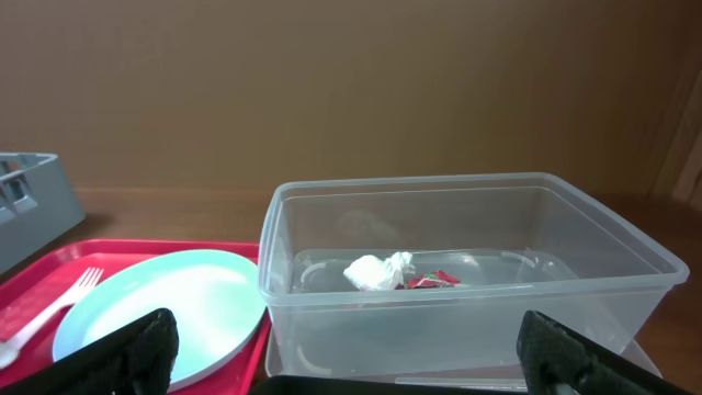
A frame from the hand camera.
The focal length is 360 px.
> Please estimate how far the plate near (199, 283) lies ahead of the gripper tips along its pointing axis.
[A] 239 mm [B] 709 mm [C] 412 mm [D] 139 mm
A
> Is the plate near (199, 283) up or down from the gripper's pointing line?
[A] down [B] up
A
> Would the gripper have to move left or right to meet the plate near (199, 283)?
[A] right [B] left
B
